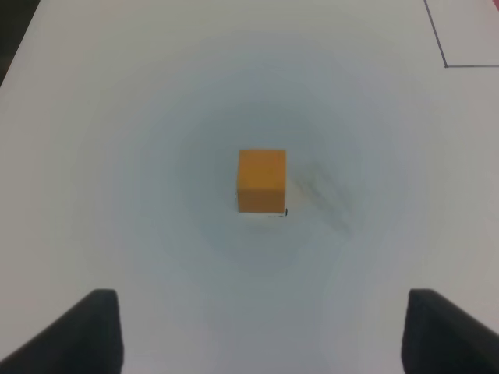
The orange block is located 26.2 centimeters from the end effector's fingertips.
